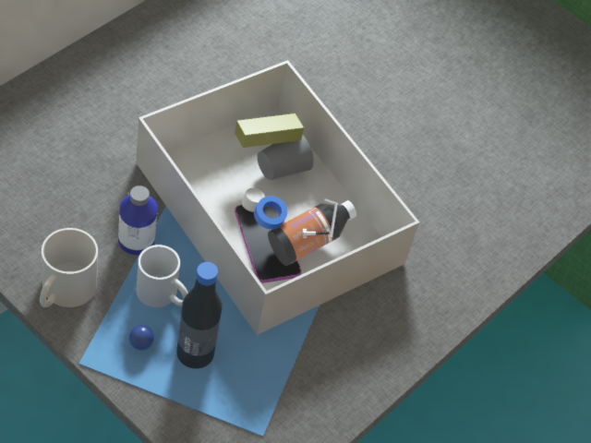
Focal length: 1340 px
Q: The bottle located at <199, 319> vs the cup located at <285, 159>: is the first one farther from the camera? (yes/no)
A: No
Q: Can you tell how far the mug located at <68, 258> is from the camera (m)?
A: 2.18
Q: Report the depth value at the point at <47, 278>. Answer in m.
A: 2.10
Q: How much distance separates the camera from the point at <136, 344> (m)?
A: 2.09
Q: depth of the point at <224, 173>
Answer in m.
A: 2.34
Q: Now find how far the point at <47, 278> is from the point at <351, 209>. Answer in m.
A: 0.51
